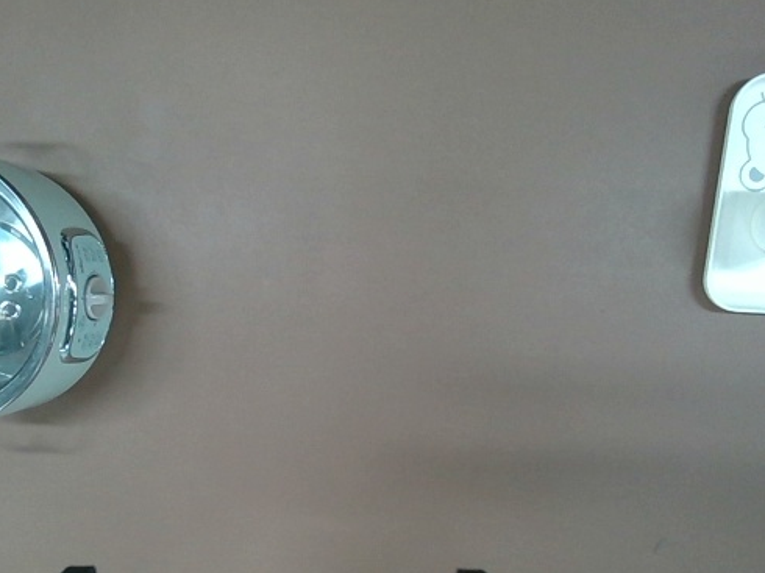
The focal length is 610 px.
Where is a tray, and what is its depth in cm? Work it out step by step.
Location: (747, 281)
Edges: (755, 77), (755, 313)
Size in the image = 313 - 77 = 236 px
Real size: about 22.0 cm
Depth = focal length * real size / size in the image = 610 * 22.0 / 236 = 56.9 cm
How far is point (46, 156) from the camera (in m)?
0.617
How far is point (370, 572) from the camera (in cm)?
65.8
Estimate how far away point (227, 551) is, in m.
0.665
